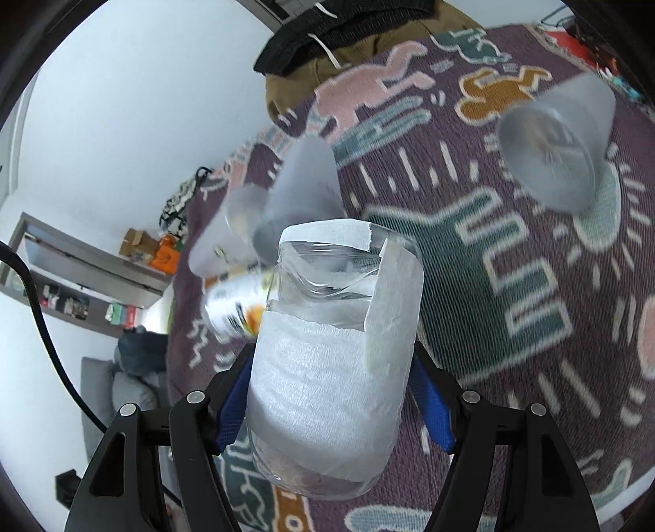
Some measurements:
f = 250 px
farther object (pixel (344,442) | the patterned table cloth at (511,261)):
The patterned table cloth at (511,261).
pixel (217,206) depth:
0.440 metres.
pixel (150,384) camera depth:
1.139 metres.
